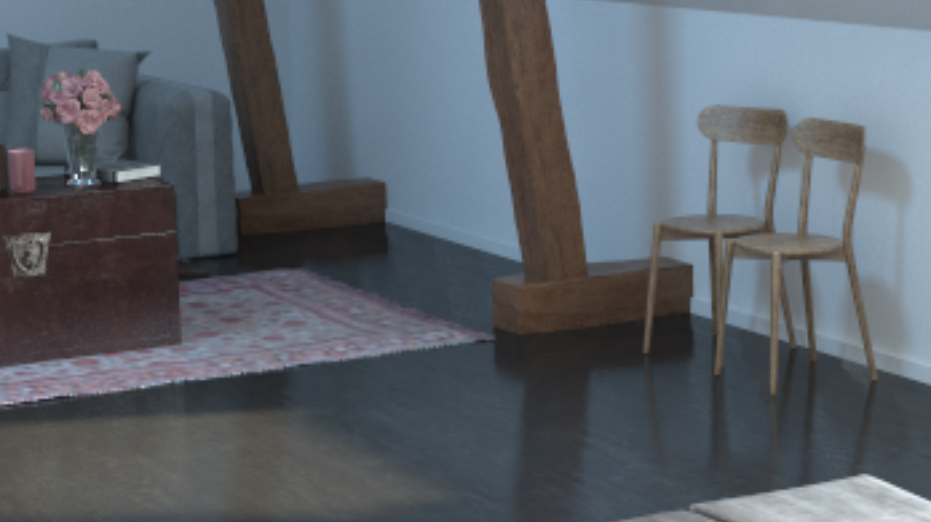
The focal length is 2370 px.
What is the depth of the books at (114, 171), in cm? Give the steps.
Edges: (67, 178), (160, 167)
Physical size: about 28.8 cm
Apparent size = sqrt((160 - 67)^2 + (178 - 167)^2) = 94 px
Depth = focal length * physical size / apparent size = 2370 * 28.8 / 94 = 726.1 cm
